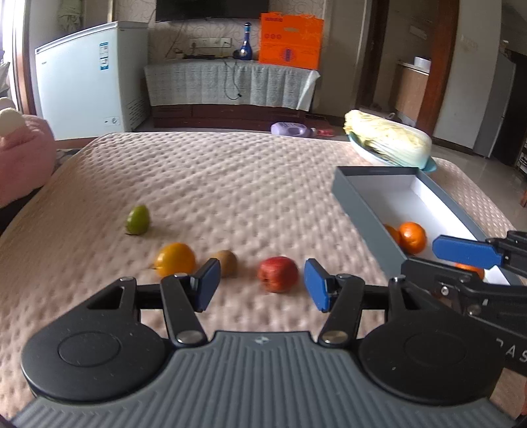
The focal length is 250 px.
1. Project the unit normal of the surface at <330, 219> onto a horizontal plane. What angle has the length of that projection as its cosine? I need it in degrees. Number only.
90
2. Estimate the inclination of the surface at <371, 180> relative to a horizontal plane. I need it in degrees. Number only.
72
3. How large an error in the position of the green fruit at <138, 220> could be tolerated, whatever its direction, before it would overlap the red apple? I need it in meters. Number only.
0.135
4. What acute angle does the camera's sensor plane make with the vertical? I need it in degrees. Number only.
39
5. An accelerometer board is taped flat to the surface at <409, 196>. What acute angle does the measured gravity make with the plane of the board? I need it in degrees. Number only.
88
